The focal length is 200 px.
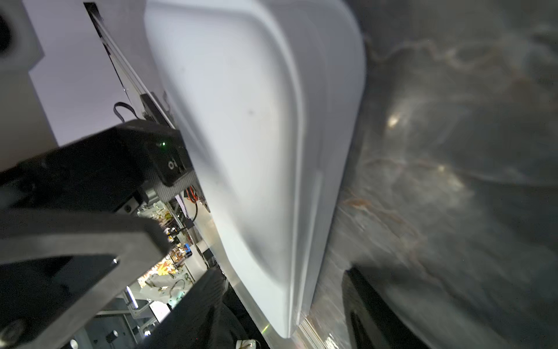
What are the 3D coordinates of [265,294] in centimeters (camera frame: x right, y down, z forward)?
(-0.9, 7.9, 13.3)

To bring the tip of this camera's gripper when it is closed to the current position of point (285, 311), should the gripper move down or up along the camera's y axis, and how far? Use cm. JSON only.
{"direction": "down", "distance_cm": 2.8}

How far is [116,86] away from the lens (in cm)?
45.9

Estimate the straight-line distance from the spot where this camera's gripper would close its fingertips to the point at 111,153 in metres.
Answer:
0.148

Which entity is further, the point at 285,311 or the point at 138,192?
the point at 138,192

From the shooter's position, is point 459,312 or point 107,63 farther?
point 107,63

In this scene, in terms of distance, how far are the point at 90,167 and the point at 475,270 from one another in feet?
0.641

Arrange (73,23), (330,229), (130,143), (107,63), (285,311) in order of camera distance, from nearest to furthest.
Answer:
(330,229) → (285,311) → (130,143) → (73,23) → (107,63)

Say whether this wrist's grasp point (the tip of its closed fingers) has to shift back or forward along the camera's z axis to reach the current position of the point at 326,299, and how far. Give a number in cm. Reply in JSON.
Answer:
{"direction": "forward", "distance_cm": 3.1}

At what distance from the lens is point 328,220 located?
0.081m

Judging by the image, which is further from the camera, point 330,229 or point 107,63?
point 107,63

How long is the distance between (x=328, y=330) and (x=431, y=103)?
0.548ft

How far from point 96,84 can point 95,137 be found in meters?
0.436

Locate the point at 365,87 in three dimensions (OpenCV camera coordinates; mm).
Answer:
(22, -20, 50)

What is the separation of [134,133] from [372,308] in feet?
0.579

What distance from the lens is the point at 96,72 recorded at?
418mm

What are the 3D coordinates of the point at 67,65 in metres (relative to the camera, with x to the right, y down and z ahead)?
(-0.419, -0.194, 0.385)

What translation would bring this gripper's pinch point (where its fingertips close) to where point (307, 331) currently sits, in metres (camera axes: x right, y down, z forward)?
(0.027, 0.099, 0.099)

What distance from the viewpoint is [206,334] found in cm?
8.7

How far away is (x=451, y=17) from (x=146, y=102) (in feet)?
1.138

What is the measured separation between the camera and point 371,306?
0.069m

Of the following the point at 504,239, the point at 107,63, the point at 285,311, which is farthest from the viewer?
the point at 107,63

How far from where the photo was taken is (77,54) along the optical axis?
38.3 cm

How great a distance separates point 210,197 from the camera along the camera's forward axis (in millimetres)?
131

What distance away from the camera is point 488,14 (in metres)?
0.031

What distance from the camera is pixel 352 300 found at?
0.260 ft
